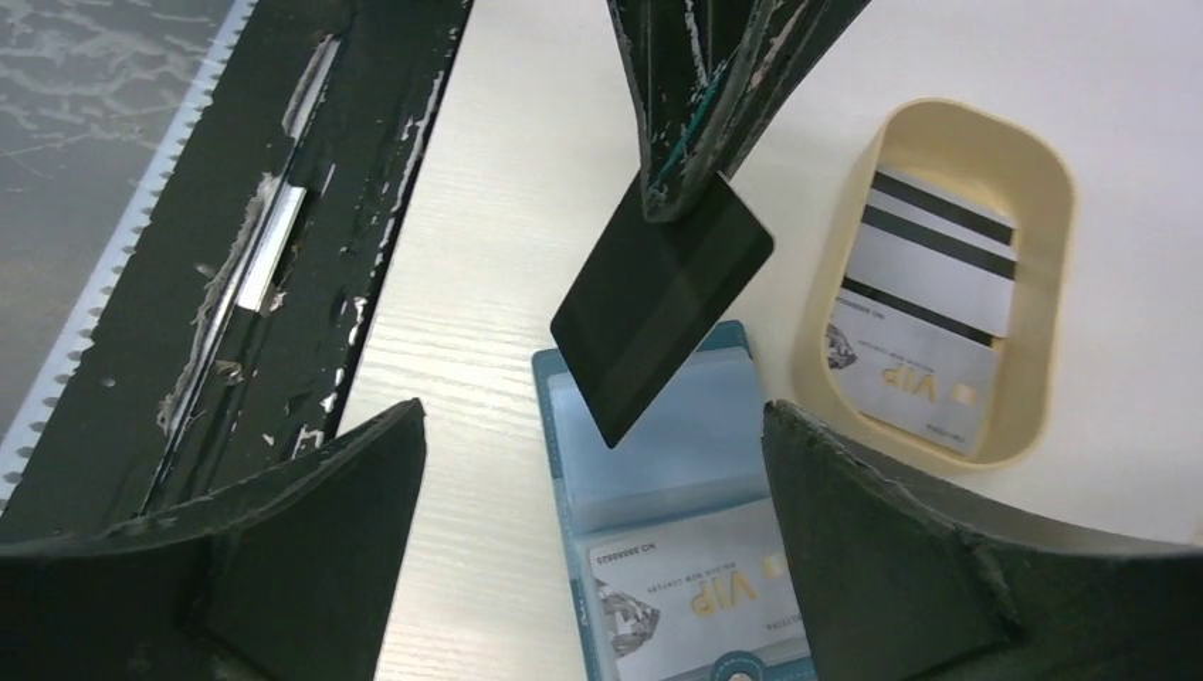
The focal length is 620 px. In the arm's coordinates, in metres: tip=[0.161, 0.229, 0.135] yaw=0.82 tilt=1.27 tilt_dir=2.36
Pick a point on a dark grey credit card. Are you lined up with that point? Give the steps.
Dark grey credit card: pixel (666, 273)
Spot straight below the gripper: (568, 486)
Offset right in the picture ≈ 0.021 m
Offset up in the picture ≈ 0.042 m
Picture right, in the arm's axes = (cos(yaw), sin(yaw)) = (cos(0.82), sin(0.82)) = (0.682, 0.731)
Picture up, in the arm's axes = (-sin(yaw), cos(yaw)) = (-0.731, 0.682)
Move = offset right × picture right + offset up × picture up = 0.021 × (0.682, 0.731) + 0.042 × (-0.731, 0.682) = (-0.016, 0.044) m
New position = tip + move = (0.161, 0.229) + (-0.016, 0.044) = (0.145, 0.273) m
Distance to move = √((-0.016)² + 0.044²) = 0.047 m
Lined up (within 0.02 m)? 0.047 ≥ 0.02, so no
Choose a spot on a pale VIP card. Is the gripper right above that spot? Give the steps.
Pale VIP card: pixel (691, 575)
Spot straight below the gripper: (568, 486)
Offset right in the picture ≈ 0.050 m
Offset up in the picture ≈ -0.035 m
Picture right, in the arm's axes = (cos(yaw), sin(yaw)) = (cos(0.82), sin(0.82)) = (0.682, 0.731)
Picture up, in the arm's axes = (-sin(yaw), cos(yaw)) = (-0.731, 0.682)
Move = offset right × picture right + offset up × picture up = 0.050 × (0.682, 0.731) + (-0.035) × (-0.731, 0.682) = (0.060, 0.013) m
New position = tip + move = (0.161, 0.229) + (0.060, 0.013) = (0.221, 0.242) m
Distance to move = √(0.060² + 0.013²) = 0.061 m
Lined up (within 0.02 m)? 0.061 ≥ 0.02, so no
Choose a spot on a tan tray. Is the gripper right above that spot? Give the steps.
Tan tray: pixel (945, 142)
Spot straight below the gripper: (568, 486)
Offset right in the picture ≈ 0.199 m
Offset up in the picture ≈ 0.182 m
Picture right, in the arm's axes = (cos(yaw), sin(yaw)) = (cos(0.82), sin(0.82)) = (0.682, 0.731)
Picture up, in the arm's axes = (-sin(yaw), cos(yaw)) = (-0.731, 0.682)
Move = offset right × picture right + offset up × picture up = 0.199 × (0.682, 0.731) + 0.182 × (-0.731, 0.682) = (0.003, 0.270) m
New position = tip + move = (0.161, 0.229) + (0.003, 0.270) = (0.164, 0.499) m
Distance to move = √(0.003² + 0.270²) = 0.270 m
Lined up (within 0.02 m)? 0.270 ≥ 0.02, so no
